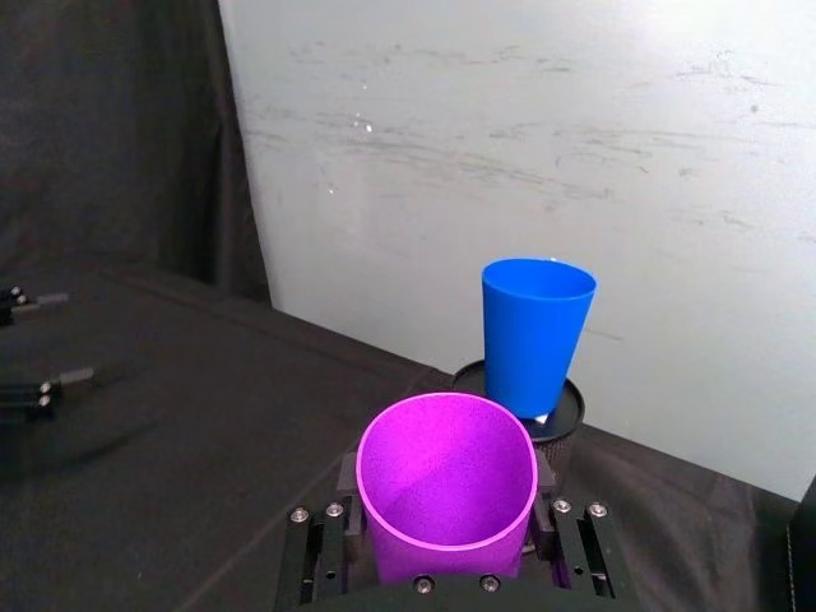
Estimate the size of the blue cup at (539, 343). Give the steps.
Actual size ≈ 9.7 cm
Endpoints: (539, 260), (539, 417)
Apparent size = 417 − 260 = 157 px
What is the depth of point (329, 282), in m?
0.977
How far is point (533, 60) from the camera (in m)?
0.614
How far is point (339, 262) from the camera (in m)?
0.940
